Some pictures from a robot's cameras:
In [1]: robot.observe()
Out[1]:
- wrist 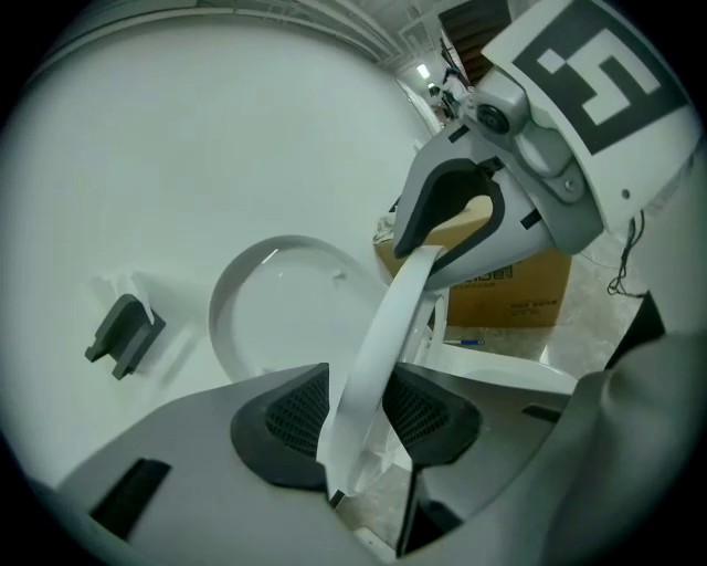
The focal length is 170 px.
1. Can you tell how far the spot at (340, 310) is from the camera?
Roughly 37.6cm.
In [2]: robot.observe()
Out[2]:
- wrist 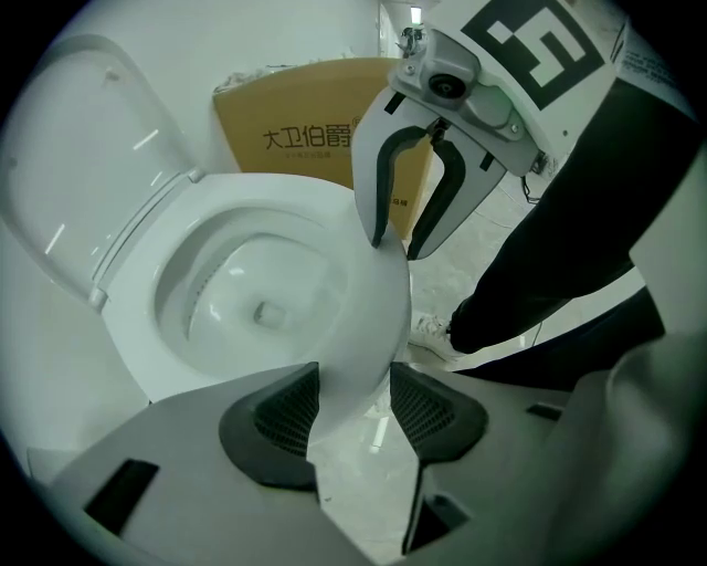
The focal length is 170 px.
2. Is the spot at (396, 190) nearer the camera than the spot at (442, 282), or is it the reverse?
The spot at (396, 190) is the nearer one.
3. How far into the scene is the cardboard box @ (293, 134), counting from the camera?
It's about 43.2cm away.
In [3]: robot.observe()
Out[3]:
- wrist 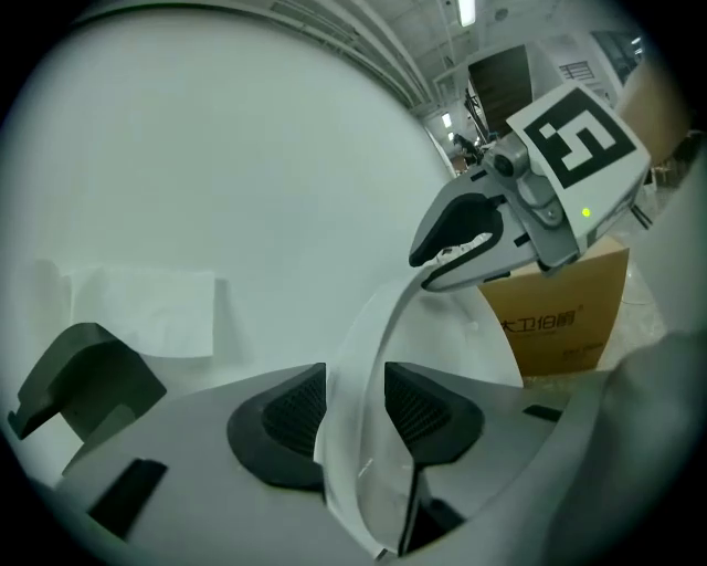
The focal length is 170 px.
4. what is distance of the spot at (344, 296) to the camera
Somewhere near 31.3cm.
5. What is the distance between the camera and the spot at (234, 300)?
The spot at (234, 300) sits about 18.7cm away.
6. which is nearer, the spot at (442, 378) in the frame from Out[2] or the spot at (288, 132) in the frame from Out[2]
The nearer one is the spot at (442, 378) in the frame from Out[2].
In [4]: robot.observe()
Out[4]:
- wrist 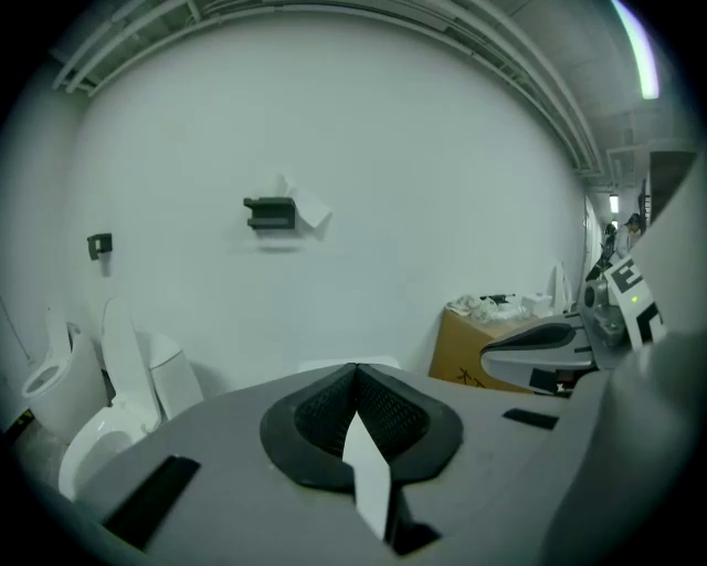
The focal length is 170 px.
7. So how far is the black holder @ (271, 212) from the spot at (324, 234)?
Around 21.5cm.
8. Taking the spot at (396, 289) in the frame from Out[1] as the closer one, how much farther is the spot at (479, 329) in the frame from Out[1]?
It's 67.9cm farther away.
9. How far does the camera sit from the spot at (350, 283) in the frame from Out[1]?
The camera is 39.8cm from the spot at (350, 283) in the frame from Out[1].
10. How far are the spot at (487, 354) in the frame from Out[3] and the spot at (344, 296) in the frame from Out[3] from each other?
Around 29.8cm, point to point.
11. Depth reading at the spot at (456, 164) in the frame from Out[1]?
About 8.4cm from the camera.
